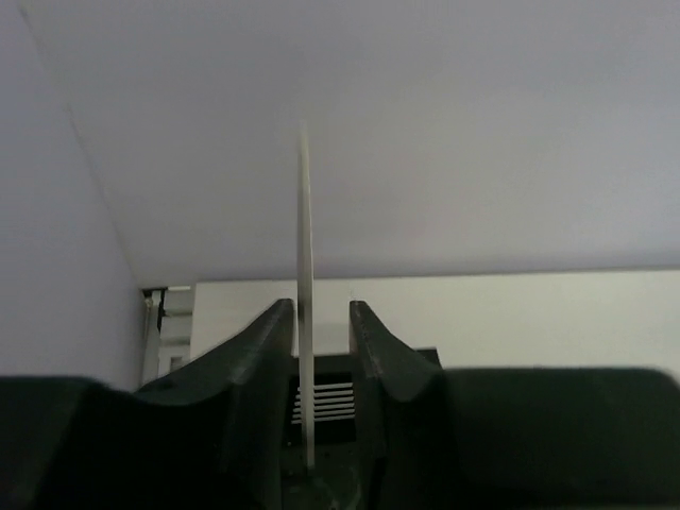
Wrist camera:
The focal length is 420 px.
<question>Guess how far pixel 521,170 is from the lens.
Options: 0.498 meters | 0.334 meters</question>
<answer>0.334 meters</answer>
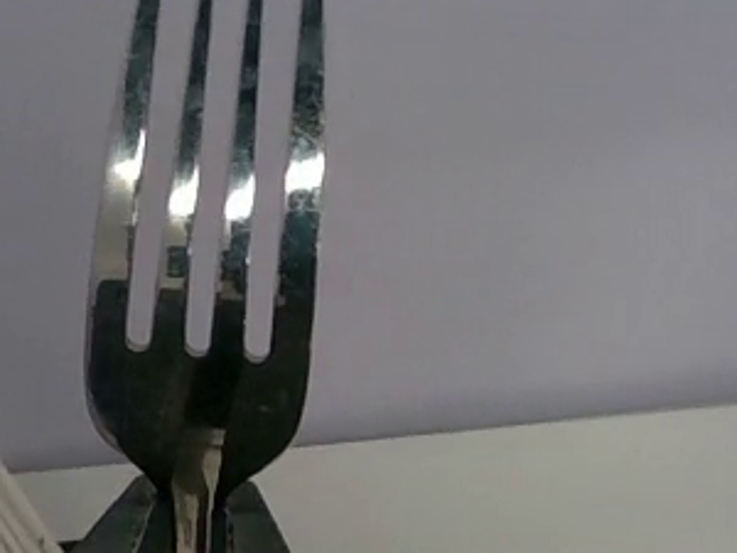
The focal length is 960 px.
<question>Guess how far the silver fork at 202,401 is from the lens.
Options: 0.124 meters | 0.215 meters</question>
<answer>0.124 meters</answer>
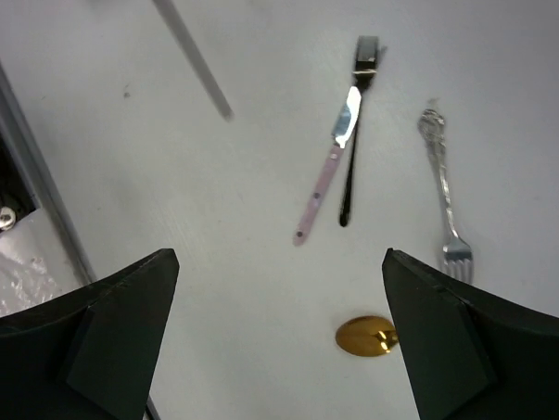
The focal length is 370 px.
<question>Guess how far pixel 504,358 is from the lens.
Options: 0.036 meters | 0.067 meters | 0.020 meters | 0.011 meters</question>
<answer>0.067 meters</answer>
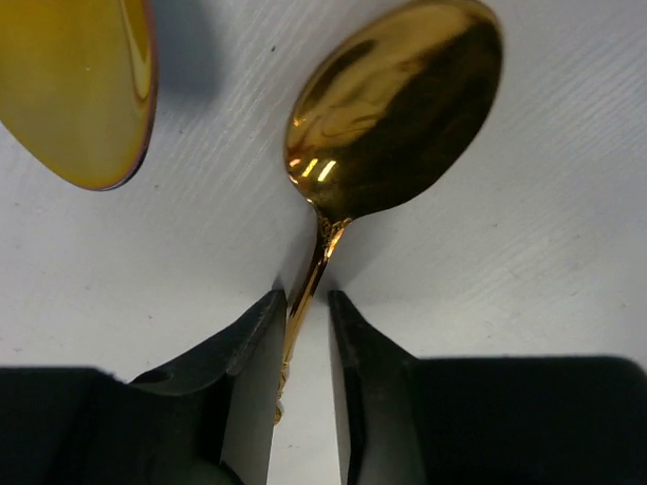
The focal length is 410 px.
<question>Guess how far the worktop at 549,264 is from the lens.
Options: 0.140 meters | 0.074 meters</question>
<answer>0.140 meters</answer>
